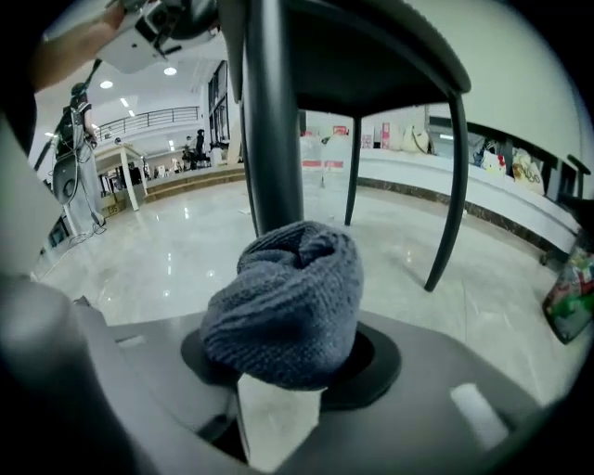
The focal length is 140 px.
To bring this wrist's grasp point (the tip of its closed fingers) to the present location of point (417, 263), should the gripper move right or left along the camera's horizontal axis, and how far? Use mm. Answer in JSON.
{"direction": "right", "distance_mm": 324}

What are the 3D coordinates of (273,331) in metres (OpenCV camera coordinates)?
(-0.011, 0.050, 0.064)

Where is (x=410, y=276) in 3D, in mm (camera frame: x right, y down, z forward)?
(264, 94, 264)

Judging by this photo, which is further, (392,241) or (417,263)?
(392,241)

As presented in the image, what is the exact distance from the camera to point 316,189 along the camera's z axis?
3.887ft

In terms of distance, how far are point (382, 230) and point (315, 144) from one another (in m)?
1.034

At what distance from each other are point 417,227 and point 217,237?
796mm

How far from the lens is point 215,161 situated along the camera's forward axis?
3203mm

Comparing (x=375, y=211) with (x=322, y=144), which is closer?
(x=375, y=211)

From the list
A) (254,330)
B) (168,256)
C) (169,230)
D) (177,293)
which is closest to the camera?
(254,330)

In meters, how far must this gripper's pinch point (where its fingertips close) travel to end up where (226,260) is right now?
0.303

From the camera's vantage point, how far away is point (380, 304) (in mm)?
214

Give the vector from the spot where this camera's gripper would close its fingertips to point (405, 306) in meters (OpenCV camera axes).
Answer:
(0.204, 0.076, 0.093)

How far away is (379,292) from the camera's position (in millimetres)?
238

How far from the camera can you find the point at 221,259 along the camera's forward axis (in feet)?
1.174

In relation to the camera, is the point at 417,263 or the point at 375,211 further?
the point at 375,211

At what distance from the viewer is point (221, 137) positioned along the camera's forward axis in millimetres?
4429

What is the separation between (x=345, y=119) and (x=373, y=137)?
47.0 centimetres

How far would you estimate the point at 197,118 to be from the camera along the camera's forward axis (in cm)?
504.2

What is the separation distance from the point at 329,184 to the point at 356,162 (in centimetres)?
78.8

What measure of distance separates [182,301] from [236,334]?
27.4 centimetres

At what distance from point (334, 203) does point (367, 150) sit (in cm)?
91.1

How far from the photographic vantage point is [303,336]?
0.064 metres

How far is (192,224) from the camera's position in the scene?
0.591 m

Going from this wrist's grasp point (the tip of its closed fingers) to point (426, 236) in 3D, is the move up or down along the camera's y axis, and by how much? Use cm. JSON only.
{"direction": "up", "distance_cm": 4.9}

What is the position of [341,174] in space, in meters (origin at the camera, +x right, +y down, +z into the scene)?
(0.362, -0.479, 1.042)

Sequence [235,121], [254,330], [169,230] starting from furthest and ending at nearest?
[235,121], [169,230], [254,330]
